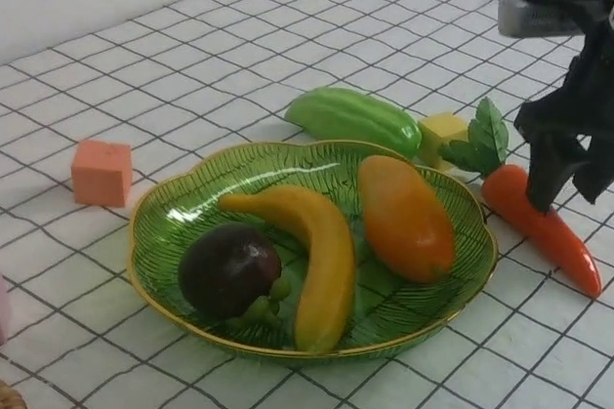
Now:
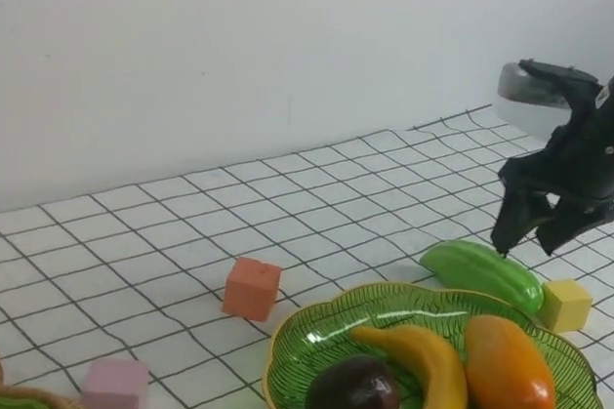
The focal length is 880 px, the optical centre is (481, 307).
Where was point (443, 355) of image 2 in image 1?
[323, 211]
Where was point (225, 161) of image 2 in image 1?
[53, 40]
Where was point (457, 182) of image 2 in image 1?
[315, 26]
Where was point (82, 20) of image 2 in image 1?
out of view
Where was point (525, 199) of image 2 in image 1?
moved
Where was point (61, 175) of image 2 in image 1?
out of view
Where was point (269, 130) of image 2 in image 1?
out of view
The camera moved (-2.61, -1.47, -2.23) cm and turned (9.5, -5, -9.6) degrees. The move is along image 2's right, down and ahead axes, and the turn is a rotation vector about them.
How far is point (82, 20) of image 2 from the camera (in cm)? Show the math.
Same point in image 1: out of view, so can't triangulate
Depth by eye: about 78.3 cm
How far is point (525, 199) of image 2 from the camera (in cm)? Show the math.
Same point in image 1: it moved, so can't triangulate
Depth by eye: about 69.9 cm
